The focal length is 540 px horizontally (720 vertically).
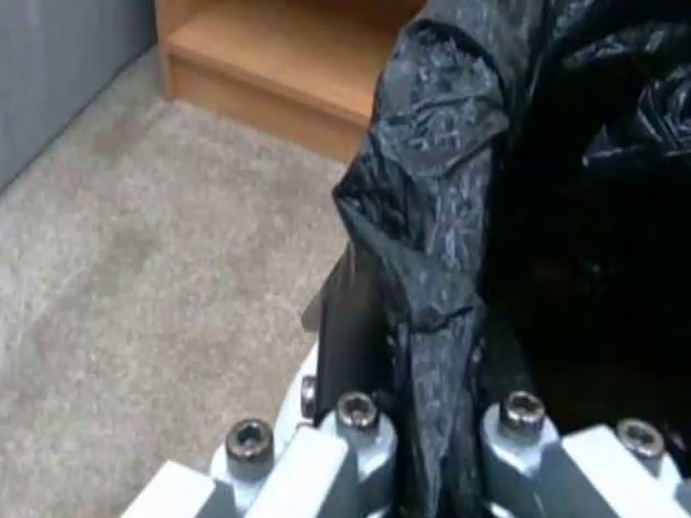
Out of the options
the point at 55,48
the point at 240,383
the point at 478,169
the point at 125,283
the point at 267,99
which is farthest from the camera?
the point at 267,99

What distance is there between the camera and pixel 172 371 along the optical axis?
0.492m

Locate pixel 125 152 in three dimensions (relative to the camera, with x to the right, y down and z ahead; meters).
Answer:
(-0.269, -0.098, 0.665)

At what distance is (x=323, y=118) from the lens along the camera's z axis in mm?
690

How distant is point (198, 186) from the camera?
2.122 ft

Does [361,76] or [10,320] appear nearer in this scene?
[10,320]

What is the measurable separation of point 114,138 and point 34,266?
181 mm

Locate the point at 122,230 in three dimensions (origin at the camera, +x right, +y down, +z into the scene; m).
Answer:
(-0.241, -0.023, 0.587)

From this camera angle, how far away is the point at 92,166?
2.098 ft

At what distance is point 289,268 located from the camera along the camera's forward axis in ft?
1.935

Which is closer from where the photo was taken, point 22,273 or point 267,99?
point 22,273

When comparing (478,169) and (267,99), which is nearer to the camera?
(478,169)

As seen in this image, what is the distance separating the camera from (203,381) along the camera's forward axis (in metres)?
0.491

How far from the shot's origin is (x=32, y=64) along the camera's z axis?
1.941 ft

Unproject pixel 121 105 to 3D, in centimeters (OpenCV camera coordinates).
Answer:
(-29.5, -15.1, 71.8)

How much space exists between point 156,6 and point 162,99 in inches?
3.77

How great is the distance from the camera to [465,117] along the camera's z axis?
124mm

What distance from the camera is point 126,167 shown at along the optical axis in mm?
649

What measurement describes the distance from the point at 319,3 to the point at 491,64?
0.747m

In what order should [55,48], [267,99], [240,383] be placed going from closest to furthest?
[240,383], [55,48], [267,99]

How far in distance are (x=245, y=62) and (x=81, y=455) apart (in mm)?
416

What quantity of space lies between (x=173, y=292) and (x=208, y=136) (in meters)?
0.218

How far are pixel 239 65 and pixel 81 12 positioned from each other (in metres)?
0.189
